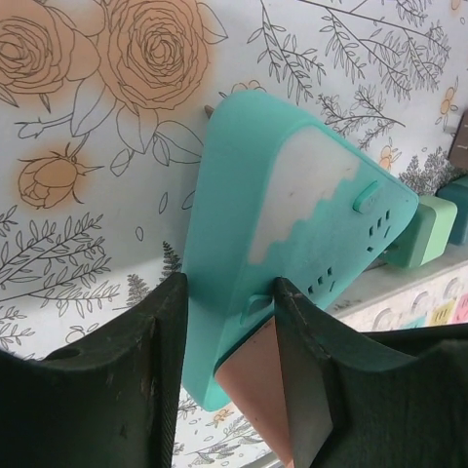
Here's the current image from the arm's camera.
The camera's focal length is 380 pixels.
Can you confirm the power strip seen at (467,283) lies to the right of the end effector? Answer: Yes.
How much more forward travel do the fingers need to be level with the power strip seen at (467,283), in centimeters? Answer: The power strip seen at (467,283): 8.1 cm.
